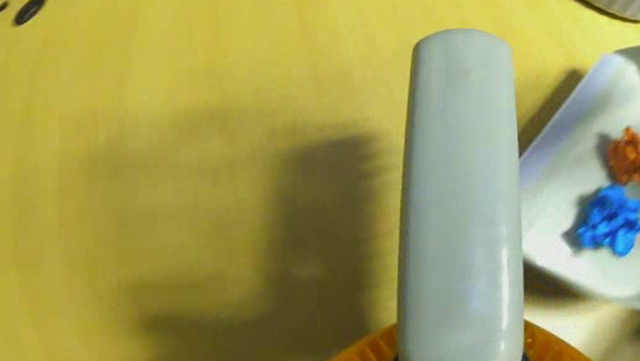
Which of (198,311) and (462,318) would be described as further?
(198,311)

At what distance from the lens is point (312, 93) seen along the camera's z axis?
264mm

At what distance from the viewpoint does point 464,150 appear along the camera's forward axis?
4.59 inches

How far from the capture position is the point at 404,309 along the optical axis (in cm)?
11.2

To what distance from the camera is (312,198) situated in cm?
23.7

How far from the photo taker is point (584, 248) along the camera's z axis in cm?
19.4

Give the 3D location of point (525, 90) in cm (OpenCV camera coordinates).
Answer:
(13.7, -7.0, 23.6)

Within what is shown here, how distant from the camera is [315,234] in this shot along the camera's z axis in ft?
0.752

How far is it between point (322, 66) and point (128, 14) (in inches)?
8.12

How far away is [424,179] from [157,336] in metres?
0.209

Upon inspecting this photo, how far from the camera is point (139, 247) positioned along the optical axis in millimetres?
244

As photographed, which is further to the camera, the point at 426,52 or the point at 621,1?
the point at 621,1

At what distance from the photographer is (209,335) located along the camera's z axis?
0.219 metres

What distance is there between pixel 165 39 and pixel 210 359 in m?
0.261

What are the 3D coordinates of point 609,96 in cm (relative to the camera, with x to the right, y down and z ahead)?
(19.1, -6.3, 20.9)

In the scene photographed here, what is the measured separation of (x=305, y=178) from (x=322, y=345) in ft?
0.361

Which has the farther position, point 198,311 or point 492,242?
point 198,311
